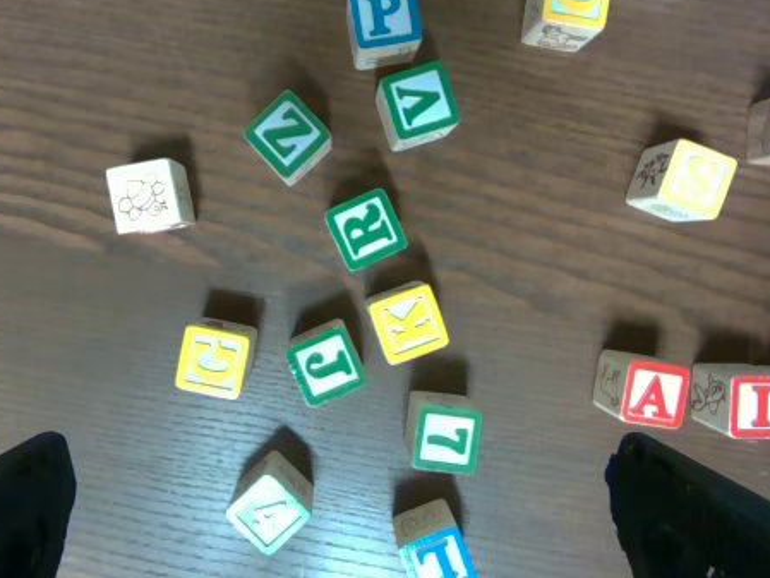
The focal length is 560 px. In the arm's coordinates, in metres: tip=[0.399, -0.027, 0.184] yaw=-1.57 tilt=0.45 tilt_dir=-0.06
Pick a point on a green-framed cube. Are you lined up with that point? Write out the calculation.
Green-framed cube: at (288, 138)
Where the gripper would land: (323, 341)
Gap right in the picture ≈ -0.017 m
Gap up in the picture ≈ 0.092 m
Picture right, in the arm's axes = (cos(yaw), sin(yaw)) = (cos(-1.57), sin(-1.57)) = (0.001, -1.000)
Picture up, in the arm's axes = (-sin(yaw), cos(yaw)) = (1.000, 0.001)
Move = gap right · picture right + gap up · picture up = -0.017 · (0.001, -1.000) + 0.092 · (1.000, 0.001) = (0.092, 0.017) m
New position = tip + move = (0.399, -0.027) + (0.092, 0.017) = (0.491, -0.010) m
Length of the move = √(0.092² + 0.017²) = 0.094 m
Lined up (within 0.02 m)? 0.094 ≥ 0.02, so no
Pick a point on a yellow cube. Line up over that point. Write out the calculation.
Yellow cube: at (403, 309)
Where the gripper would land: (323, 341)
Gap right in the picture ≈ 0.037 m
Gap up in the picture ≈ 0.015 m
Picture right, in the arm's axes = (cos(yaw), sin(yaw)) = (cos(-1.57), sin(-1.57)) = (0.001, -1.000)
Picture up, in the arm's axes = (-sin(yaw), cos(yaw)) = (1.000, 0.001)
Move = gap right · picture right + gap up · picture up = 0.037 · (0.001, -1.000) + 0.015 · (1.000, 0.001) = (0.015, -0.037) m
New position = tip + move = (0.399, -0.027) + (0.015, -0.037) = (0.414, -0.064) m
Length of the move = √(0.015² + (-0.037)²) = 0.040 m
Lined up before moving (within 0.02 m)? 0.040 ≥ 0.02, so no
